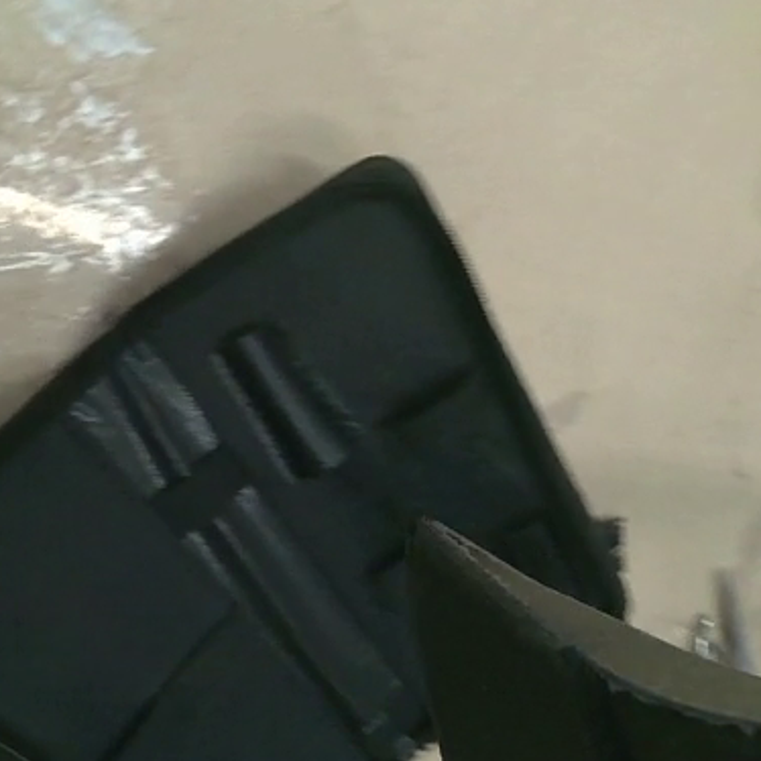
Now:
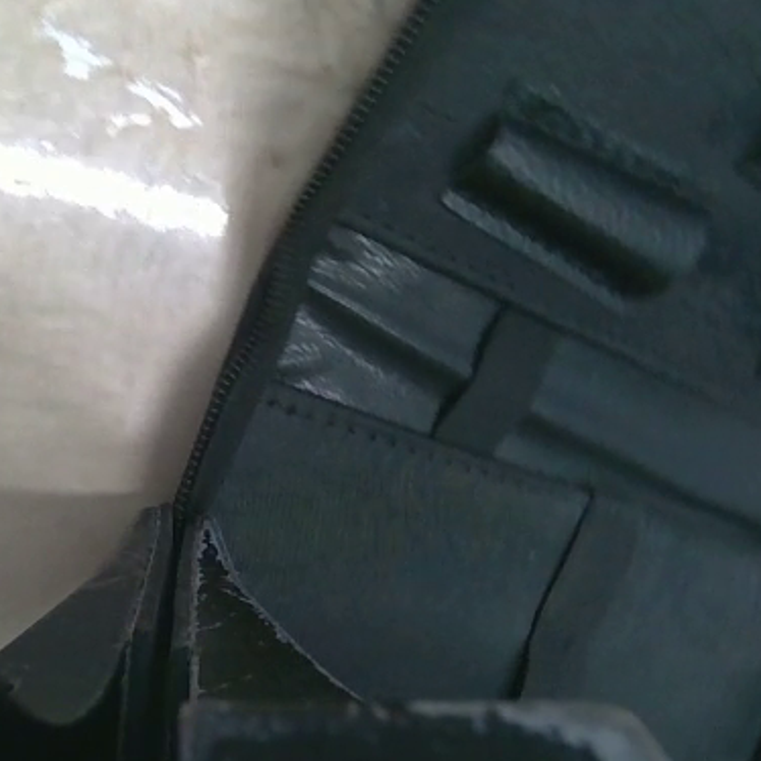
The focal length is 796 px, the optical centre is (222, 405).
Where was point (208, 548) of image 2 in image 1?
on the gripper
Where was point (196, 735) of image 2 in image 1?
on the gripper
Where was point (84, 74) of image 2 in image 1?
out of view
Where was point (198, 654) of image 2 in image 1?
on the gripper
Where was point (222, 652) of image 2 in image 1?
on the gripper
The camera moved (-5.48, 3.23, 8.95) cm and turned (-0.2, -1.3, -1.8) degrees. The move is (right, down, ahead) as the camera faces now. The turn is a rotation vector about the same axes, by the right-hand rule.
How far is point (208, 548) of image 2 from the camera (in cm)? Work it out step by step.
Match in image 1: it moves with the camera, so can't triangulate
Depth by eye ~ 12.6 cm
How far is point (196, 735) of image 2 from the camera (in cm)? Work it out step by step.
Match in image 1: it moves with the camera, so can't triangulate
Depth by eye ~ 3.2 cm
